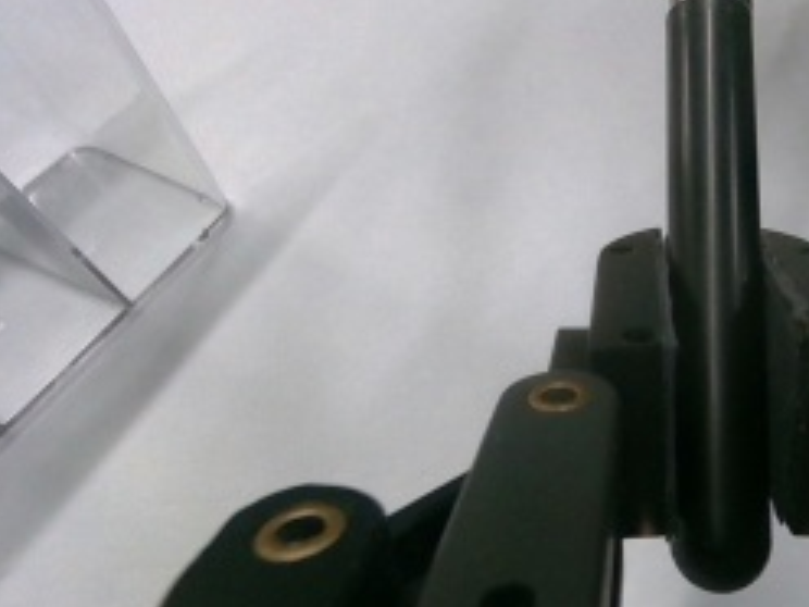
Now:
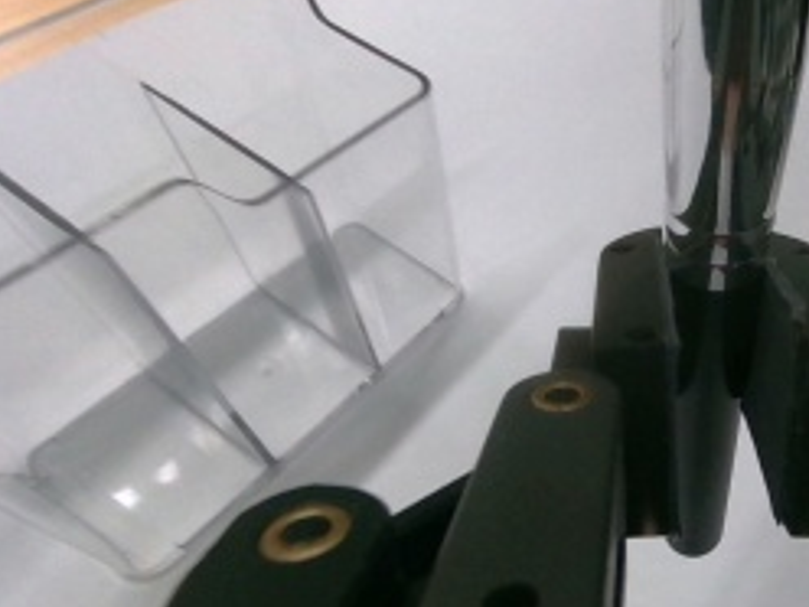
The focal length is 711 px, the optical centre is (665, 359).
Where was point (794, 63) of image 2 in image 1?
moved
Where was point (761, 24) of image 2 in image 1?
moved
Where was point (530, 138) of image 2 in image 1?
[302, 31]
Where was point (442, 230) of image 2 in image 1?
[164, 127]
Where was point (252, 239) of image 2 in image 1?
out of view
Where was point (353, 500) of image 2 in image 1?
on the gripper
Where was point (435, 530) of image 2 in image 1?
on the gripper
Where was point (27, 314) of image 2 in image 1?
out of view
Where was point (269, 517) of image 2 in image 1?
on the gripper
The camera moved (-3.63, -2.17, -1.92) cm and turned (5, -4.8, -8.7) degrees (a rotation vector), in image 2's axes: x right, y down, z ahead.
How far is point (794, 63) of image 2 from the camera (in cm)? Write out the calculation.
Match in image 1: it moved, so can't triangulate
Depth ~ 8.7 cm
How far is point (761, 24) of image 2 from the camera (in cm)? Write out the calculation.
Match in image 1: it moved, so can't triangulate
Depth ~ 8.2 cm
